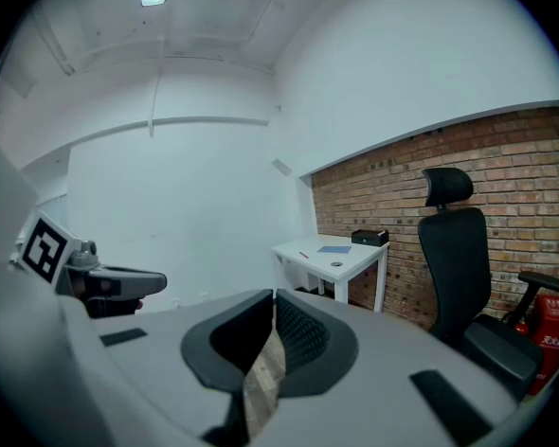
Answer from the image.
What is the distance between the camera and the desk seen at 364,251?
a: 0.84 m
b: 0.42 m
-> a
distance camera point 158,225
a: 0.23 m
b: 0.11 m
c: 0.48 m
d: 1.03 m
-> d
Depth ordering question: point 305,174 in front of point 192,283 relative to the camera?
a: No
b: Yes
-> a
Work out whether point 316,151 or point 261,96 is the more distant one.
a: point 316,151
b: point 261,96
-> b
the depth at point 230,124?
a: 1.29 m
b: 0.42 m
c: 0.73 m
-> a
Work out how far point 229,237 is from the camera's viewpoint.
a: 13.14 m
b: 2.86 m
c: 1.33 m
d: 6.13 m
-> c
